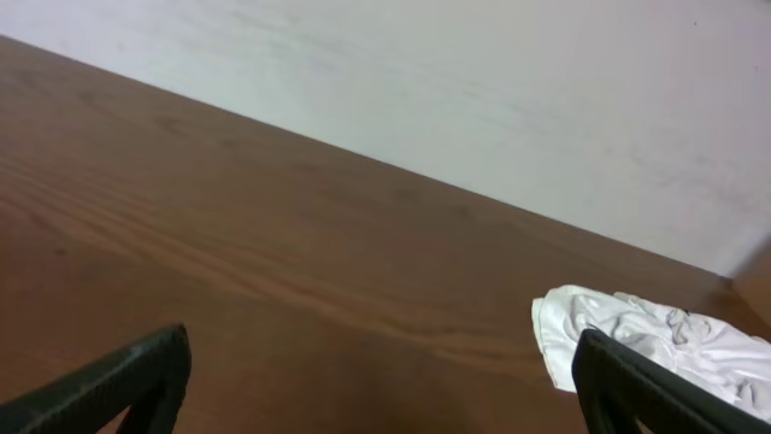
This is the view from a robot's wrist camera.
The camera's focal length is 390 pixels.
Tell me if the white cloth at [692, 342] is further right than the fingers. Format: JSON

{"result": true}

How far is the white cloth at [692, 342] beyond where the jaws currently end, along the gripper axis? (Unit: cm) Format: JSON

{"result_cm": 22.5}

